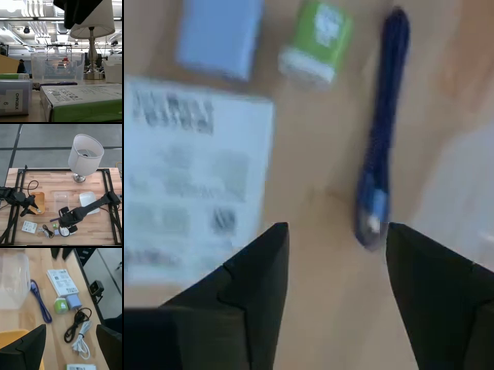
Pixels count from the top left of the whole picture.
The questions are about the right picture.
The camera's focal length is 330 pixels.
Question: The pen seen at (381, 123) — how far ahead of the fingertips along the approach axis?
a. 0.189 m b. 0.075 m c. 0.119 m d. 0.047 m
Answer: c

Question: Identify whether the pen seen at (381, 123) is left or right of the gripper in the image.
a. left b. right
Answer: b

